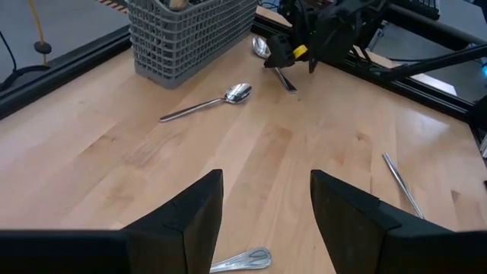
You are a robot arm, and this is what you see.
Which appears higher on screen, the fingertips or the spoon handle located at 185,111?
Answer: In the photo, the spoon handle located at 185,111 appears higher than the fingertips.
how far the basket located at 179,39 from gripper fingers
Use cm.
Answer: The distance from the fingertips to the basket located at 179,39 is 32.5 centimeters.
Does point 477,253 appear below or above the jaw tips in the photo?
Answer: Point 477,253 appears below the jaw tips in the photo.
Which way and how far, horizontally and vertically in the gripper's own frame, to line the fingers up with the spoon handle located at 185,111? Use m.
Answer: To center the spoon handle located at 185,111 on the tool axis, the gripper moves 0.108 meters to the left and 0.037 meters down.
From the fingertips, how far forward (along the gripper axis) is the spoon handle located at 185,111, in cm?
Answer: The remaining forward travel before the fingers are even with the spoon handle located at 185,111 is 28.9 centimeters.
